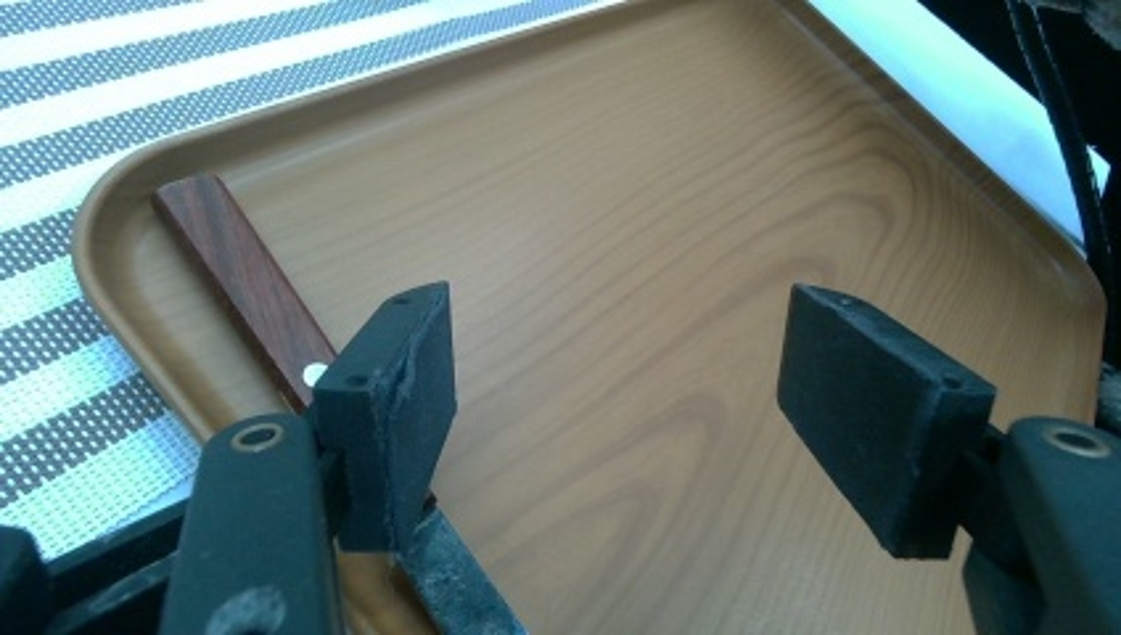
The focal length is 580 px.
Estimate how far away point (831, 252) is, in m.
0.242
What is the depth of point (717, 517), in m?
0.159
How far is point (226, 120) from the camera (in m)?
0.146
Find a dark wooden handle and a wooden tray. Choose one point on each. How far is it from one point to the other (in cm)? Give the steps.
Dark wooden handle: pixel (199, 212), depth ≈ 13.5 cm
Wooden tray: pixel (664, 160), depth ≈ 22.8 cm
Difference in the image plane ≈ 13.2 cm
Depth difference = 22.8 - 13.5 = 9.3 cm
Straight-line distance = √(difference in the image plane² + depth difference²) = √(13.2² + 9.3²) = 16.1 cm
